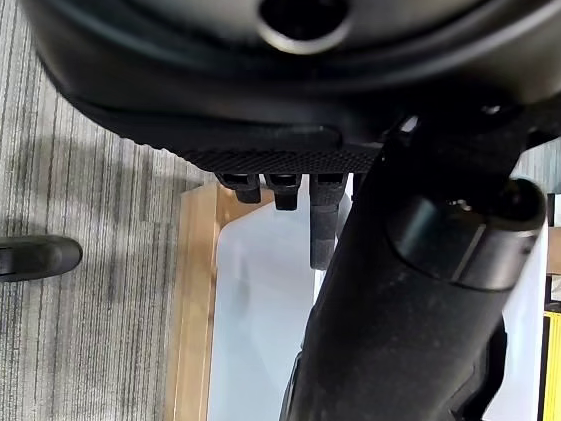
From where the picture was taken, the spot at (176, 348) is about 602 mm away.
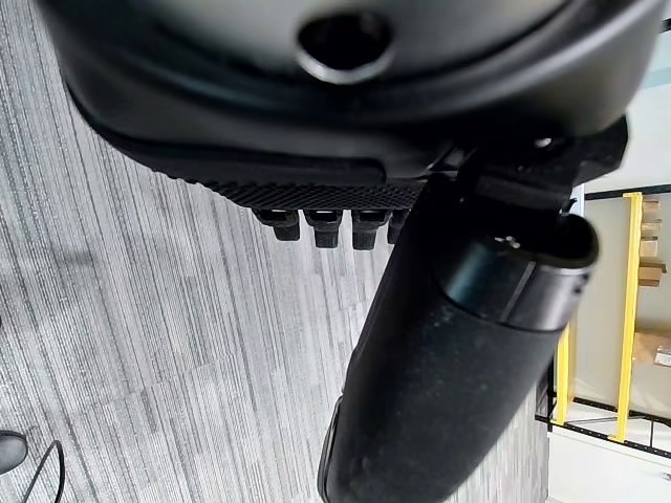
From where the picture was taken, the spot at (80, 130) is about 510 mm away.
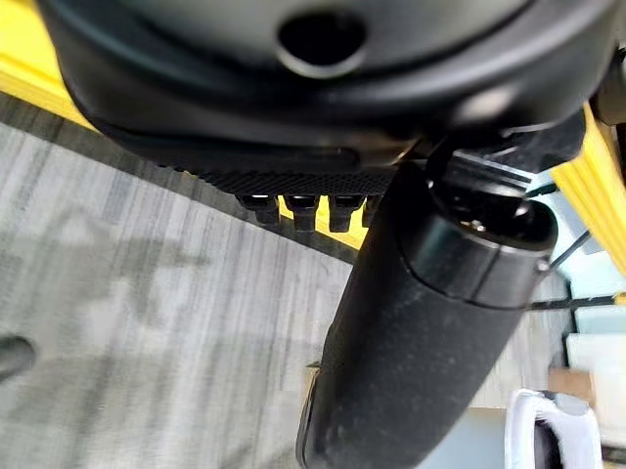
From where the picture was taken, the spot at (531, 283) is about 65 mm away.
